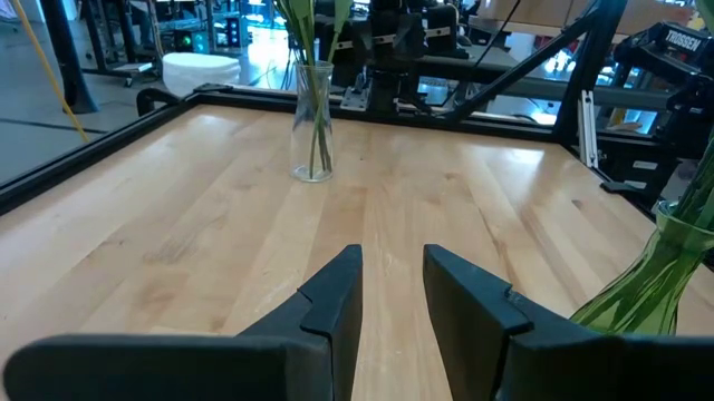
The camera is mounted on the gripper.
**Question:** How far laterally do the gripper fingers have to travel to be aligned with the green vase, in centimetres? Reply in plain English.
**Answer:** Roughly 16.8cm right.

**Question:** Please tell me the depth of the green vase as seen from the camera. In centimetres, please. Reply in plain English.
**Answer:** Roughly 22.0cm from the viewpoint.

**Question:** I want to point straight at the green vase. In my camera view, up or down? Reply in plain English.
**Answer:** Down, as the camera sees it.

